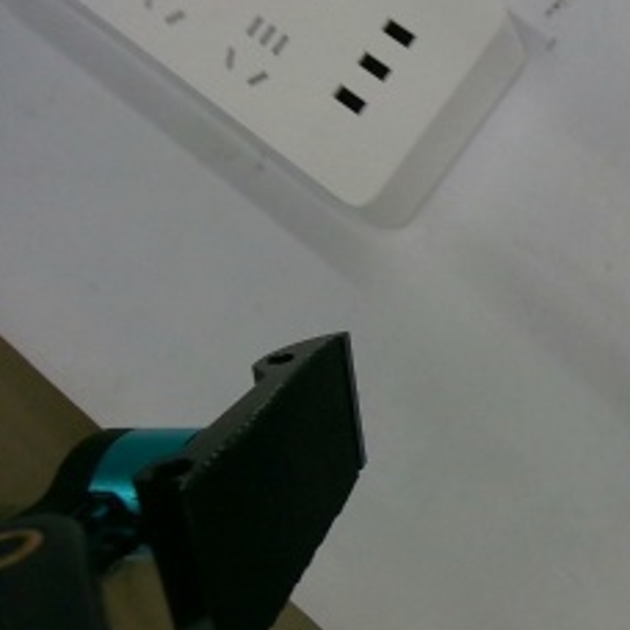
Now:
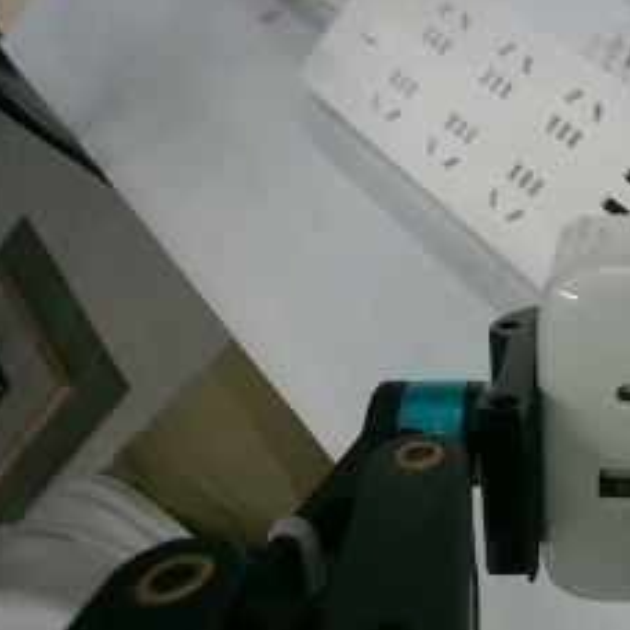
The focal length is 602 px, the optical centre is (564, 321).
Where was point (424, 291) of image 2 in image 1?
[170, 186]
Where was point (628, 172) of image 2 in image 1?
[386, 23]
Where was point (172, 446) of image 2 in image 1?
out of view
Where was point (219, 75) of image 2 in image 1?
out of view
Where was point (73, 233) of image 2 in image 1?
out of view
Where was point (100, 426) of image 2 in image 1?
out of view
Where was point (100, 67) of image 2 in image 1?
out of view
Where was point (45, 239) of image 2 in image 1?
out of view
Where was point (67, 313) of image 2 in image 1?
out of view
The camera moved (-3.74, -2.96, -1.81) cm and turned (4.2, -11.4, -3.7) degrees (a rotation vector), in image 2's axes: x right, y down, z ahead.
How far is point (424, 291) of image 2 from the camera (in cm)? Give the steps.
Same point in image 1: (170, 186)
Lens distortion: small
Without the rotation = (170, 186) rotated by (-4.2, 11.4, 3.7) degrees = (334, 224)
Disparity in x = 334 - 424 = -90 px
Pixels from centre = 334 - 564 = -230 px
Depth = (focal length * move right - pixels from centre * move ahead) / disparity = (602 * (-3.74) - (-230) * (-1.81)) / (-90) = (-2251.48 - 416.3) / (-90) = -2667.78 / (-90) = 29.6 cm
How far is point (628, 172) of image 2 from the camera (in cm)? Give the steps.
Same point in image 1: (386, 23)
Lens distortion: small
Without the rotation = (386, 23) rotated by (-4.2, 11.4, 3.7) degrees = (531, 79)
Disparity in x = 531 - 628 = -97 px
Pixels from centre = 531 - 564 = -33 px
Depth = (focal length * move right - pixels from centre * move ahead) / disparity = (602 * (-3.74) - (-33) * (-1.81)) / (-97) = (-2251.48 - 59.73) / (-97) = -2311.21 / (-97) = 23.8 cm
